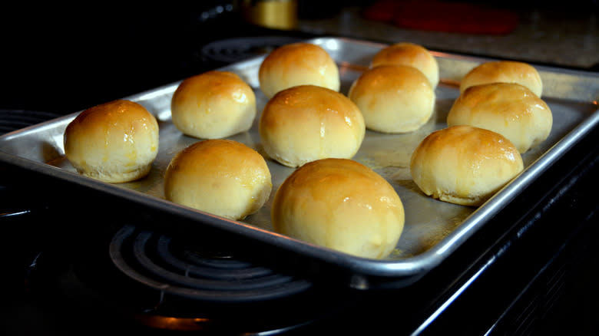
**Distance of the electric stove coil burner at x=196, y=270 from the lens (m)? Just the number.**
0.571

**Tell me the distance from the viewpoint to the glazed bread roll at x=340, y=208. (Unit: m) Just the number.**
0.607

**From the image, estimate how long the glazed bread roll at x=340, y=208 really is. (Unit: m) Just the number.**
0.093

**What's the physical length of the electric stove coil burner at x=196, y=270 (m)? Just the number.**
0.132

